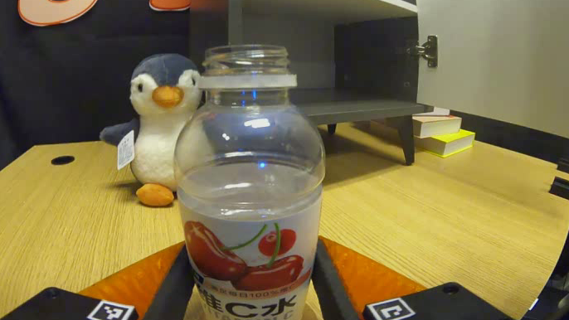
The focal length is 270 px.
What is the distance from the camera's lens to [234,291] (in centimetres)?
10.7

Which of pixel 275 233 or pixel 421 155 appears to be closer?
pixel 275 233

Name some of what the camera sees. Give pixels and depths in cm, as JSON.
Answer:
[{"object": "penguin", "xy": [158, 124], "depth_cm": 32.4}, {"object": "bottle", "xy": [250, 211], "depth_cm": 9.6}, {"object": "table", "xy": [52, 228], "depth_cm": 24.2}]

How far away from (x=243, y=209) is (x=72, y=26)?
0.74 m

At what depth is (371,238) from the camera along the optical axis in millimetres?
294

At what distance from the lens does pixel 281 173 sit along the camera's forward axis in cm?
10.0

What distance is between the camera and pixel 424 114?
0.59 metres

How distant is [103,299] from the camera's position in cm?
7.7

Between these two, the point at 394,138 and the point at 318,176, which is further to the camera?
the point at 394,138

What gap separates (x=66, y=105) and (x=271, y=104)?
0.72m

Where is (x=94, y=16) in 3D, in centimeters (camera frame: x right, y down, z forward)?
(-48.3, -40.6, 45.5)

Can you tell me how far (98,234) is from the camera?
0.26 metres

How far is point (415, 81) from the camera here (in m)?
0.42

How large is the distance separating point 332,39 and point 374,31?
0.433 ft

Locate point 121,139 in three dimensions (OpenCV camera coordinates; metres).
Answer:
(-0.233, -0.027, 0.328)

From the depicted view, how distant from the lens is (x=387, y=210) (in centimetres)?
34.8

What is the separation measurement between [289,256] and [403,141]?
1.415ft

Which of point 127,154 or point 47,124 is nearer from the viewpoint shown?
point 127,154
